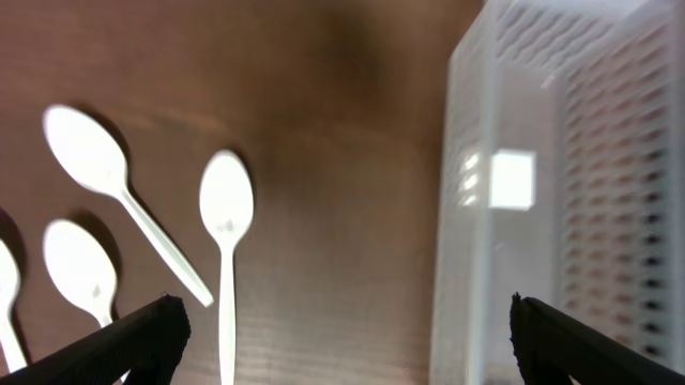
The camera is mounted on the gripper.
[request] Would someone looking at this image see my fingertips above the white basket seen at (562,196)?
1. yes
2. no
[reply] 2. no
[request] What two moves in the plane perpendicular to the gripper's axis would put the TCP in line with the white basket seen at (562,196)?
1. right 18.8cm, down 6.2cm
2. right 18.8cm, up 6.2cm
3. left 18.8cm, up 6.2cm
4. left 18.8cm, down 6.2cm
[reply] 1. right 18.8cm, down 6.2cm
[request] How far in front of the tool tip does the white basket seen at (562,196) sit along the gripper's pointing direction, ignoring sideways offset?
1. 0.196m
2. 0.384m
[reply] 1. 0.196m
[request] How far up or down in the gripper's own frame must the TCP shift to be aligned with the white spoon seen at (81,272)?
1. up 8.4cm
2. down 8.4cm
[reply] 2. down 8.4cm
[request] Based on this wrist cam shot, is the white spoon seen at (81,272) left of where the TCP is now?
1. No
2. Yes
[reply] 2. Yes
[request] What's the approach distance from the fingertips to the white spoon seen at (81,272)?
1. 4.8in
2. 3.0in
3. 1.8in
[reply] 1. 4.8in
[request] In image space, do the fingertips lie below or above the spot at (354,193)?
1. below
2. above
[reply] 1. below
